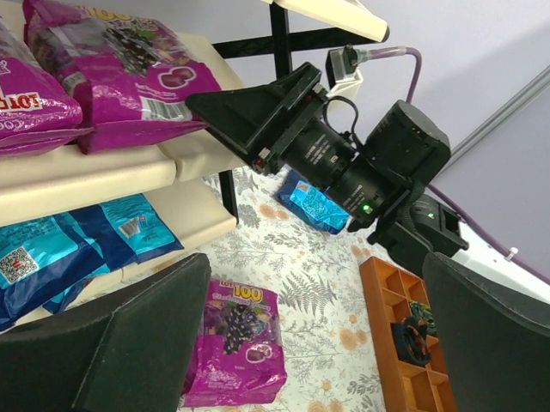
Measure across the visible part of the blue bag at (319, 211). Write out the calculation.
Actual size ≈ 17.3 cm
Edges: (284, 184), (341, 229)
Size in pixels = √((341 − 284)² + (229 − 184)²) = 73 px
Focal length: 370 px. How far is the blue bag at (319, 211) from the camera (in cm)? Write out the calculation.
Depth = focal length × actual size / size in pixels = 370 × 17.3 / 73 = 87.7 cm
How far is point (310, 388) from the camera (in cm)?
59.1
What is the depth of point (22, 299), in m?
0.361
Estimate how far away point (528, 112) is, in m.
1.016
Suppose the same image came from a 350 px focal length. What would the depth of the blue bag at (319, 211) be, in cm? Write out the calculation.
Depth = focal length × actual size / size in pixels = 350 × 17.3 / 73 = 82.9 cm
